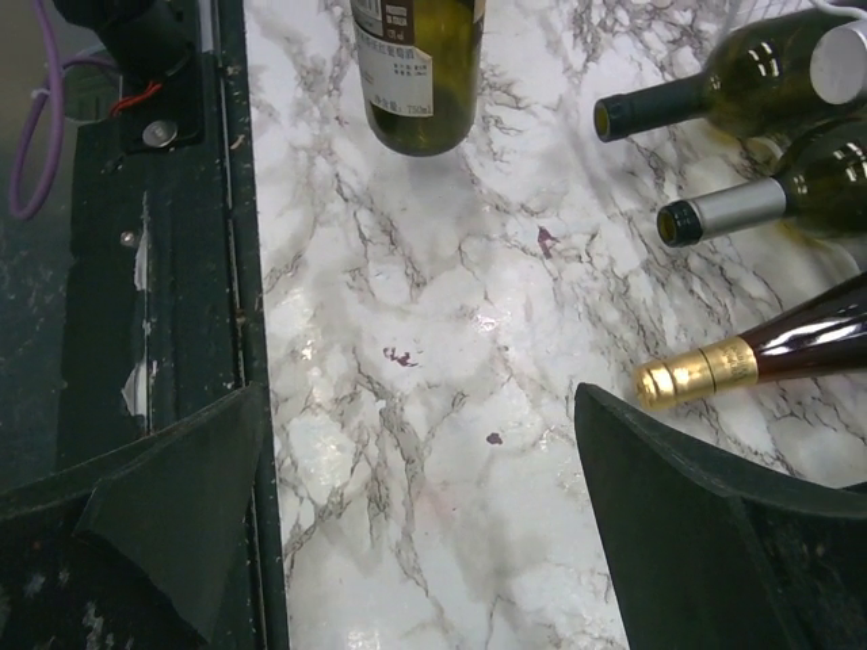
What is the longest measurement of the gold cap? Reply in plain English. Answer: Measured along its longest side, the gold cap is about 6.6cm.
